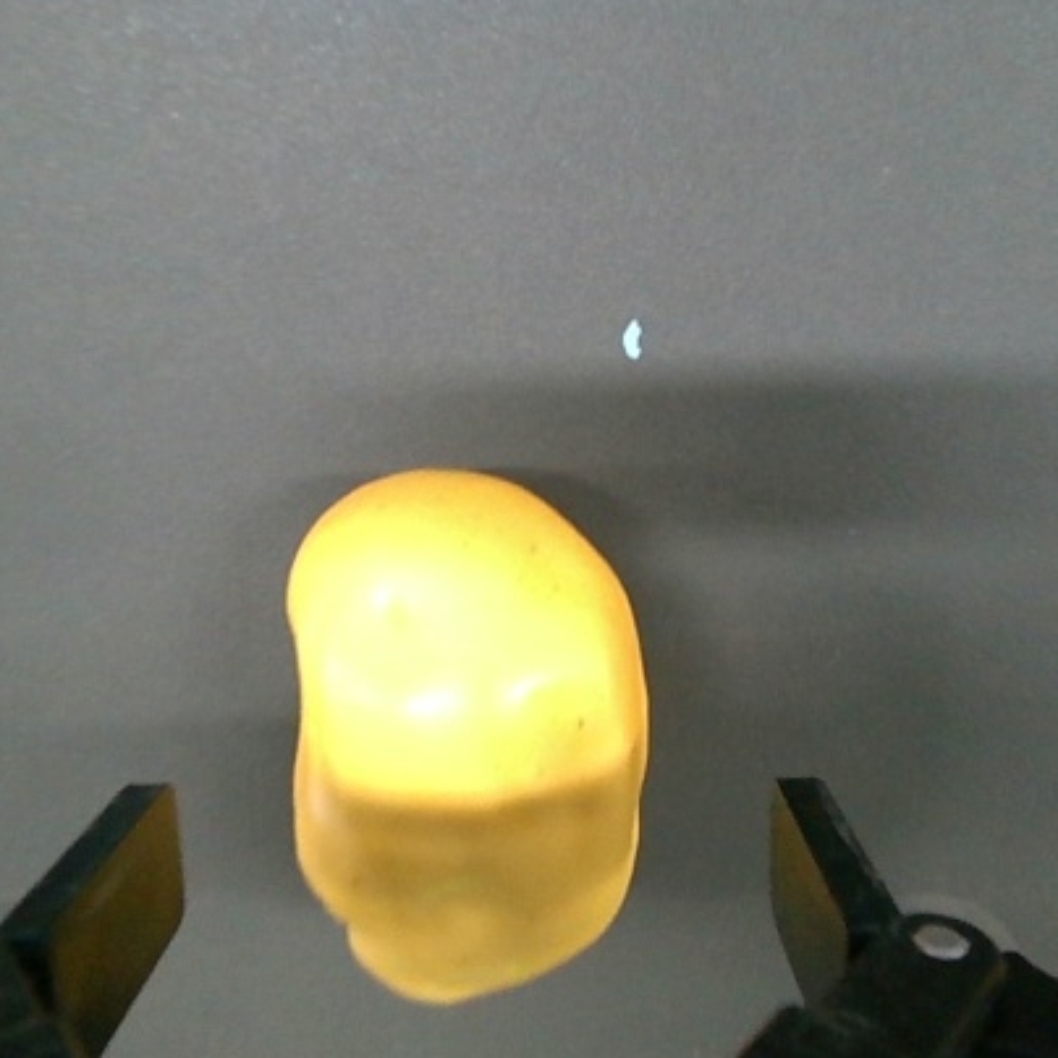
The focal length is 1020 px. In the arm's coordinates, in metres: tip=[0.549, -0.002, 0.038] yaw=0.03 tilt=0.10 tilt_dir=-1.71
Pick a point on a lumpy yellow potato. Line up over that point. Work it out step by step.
Lumpy yellow potato: at (467, 637)
Where the gripper would land: (478, 848)
Gap right in the picture ~ -0.001 m
Gap up in the picture ~ 0.038 m
Picture right, in the arm's axes = (cos(yaw), sin(yaw)) = (cos(0.03), sin(0.03)) = (1.000, 0.030)
Picture up, in the arm's axes = (-sin(yaw), cos(yaw)) = (-0.030, 1.000)
Move = gap right * picture right + gap up * picture up = -0.001 * (1.000, 0.030) + 0.038 * (-0.030, 1.000) = (-0.002, 0.038) m
Goal = tip + move = (0.549, -0.002) + (-0.002, 0.038) = (0.547, 0.036) m
Distance to move = sqrt((-0.002)**2 + 0.038**2) = 0.038 m
Already lined up (within 0.02 m)? 0.038 >= 0.02, so no
